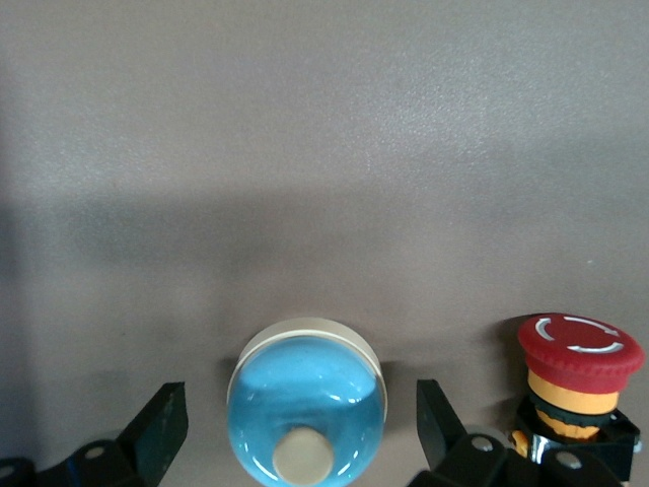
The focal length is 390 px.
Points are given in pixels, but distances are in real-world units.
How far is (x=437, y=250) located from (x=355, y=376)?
2.31 inches

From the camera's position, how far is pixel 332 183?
0.493 feet

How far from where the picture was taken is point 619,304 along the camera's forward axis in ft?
0.528

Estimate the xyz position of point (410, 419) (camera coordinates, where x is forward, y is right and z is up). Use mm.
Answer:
(169, 36, -75)

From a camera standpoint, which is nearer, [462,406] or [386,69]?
[386,69]

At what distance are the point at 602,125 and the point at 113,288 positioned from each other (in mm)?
201

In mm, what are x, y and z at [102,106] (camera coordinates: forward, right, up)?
(144, -83, 52)

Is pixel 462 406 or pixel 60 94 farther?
pixel 462 406

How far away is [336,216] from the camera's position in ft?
0.501

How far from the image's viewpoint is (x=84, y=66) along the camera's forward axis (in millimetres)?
142

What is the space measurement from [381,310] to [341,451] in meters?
0.054

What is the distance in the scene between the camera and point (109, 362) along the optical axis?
0.532ft

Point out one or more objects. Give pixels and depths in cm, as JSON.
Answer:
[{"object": "bell", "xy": [306, 411], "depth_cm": 13.1}, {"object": "red push button", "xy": [578, 370], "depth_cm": 12.8}]

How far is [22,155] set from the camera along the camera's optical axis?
0.147 m

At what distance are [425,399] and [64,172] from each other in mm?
157

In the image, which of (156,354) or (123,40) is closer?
(123,40)

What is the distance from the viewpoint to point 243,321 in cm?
16.0

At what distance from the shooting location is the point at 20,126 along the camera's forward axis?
0.145m
